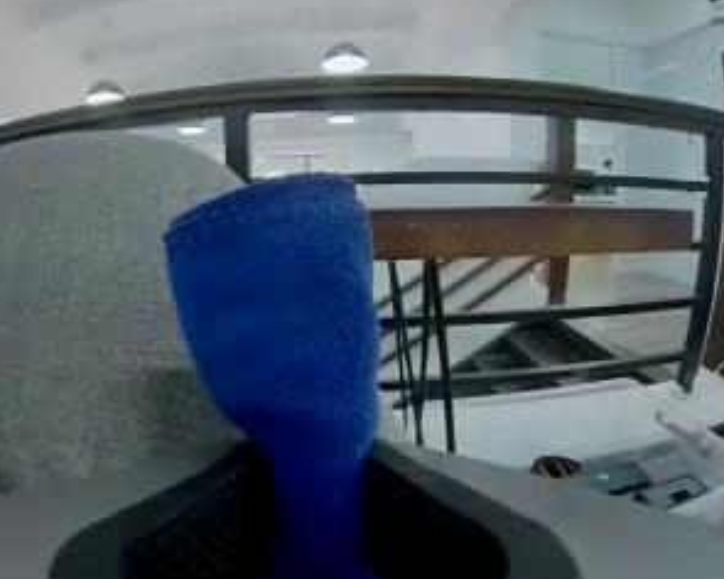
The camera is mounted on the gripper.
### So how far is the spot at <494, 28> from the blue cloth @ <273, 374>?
Close to 380.6 cm.

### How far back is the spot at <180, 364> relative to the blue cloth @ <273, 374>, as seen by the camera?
by 6.3 cm

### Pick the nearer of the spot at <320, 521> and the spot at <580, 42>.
The spot at <320, 521>, by the look of it.

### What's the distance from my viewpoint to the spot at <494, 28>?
Roughly 283.1 cm.

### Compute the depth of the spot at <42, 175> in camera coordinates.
Close to 15.1 cm.

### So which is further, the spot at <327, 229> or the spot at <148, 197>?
The spot at <148, 197>, I'd say.

